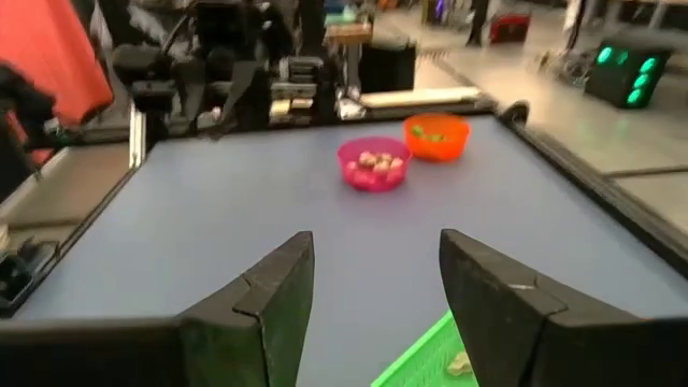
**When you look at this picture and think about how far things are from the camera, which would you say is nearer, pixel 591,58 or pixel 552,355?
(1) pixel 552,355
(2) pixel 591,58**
1

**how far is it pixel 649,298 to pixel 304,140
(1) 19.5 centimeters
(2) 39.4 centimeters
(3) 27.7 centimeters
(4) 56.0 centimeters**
4

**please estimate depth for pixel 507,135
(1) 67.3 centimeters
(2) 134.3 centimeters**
1

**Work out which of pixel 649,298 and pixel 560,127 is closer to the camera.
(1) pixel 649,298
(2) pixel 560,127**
1

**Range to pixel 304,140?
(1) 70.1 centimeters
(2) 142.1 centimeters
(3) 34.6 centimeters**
1

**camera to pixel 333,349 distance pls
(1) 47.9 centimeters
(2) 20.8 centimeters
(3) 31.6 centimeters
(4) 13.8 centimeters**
3

